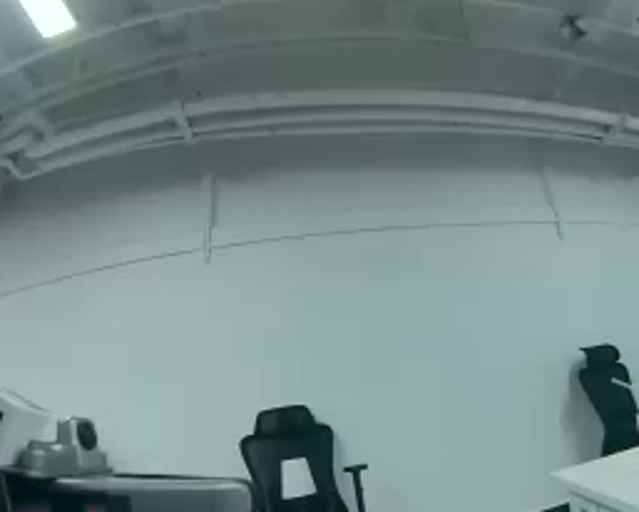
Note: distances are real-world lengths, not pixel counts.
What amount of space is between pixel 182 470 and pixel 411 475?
139.4 centimetres

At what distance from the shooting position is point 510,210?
2.563 m

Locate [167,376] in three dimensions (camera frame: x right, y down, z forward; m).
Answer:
(-0.969, 0.688, 2.383)

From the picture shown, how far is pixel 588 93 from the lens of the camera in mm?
2756

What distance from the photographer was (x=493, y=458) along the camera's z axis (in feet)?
6.270

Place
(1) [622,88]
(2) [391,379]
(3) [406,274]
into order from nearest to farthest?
(2) [391,379], (3) [406,274], (1) [622,88]

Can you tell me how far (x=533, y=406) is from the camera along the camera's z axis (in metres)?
1.992

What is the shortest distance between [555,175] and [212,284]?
263.9 cm

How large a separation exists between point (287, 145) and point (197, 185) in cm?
67.6

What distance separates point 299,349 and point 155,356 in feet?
3.036

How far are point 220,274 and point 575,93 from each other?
3.136 metres

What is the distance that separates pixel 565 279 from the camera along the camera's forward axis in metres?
2.299

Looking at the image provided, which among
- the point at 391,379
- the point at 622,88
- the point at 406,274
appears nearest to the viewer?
the point at 391,379

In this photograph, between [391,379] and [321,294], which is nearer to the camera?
[391,379]

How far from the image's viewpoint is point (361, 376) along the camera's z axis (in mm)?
2226

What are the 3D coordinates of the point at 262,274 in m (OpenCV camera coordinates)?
(-0.361, 0.113, 2.553)

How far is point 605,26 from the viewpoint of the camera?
1.767 m

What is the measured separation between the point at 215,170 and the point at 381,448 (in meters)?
2.206

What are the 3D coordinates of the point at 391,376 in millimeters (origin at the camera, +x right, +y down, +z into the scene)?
(407, 721, 2199)

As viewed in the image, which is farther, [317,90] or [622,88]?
[622,88]

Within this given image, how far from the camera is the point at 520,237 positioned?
2466 mm

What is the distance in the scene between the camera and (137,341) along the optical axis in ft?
8.183
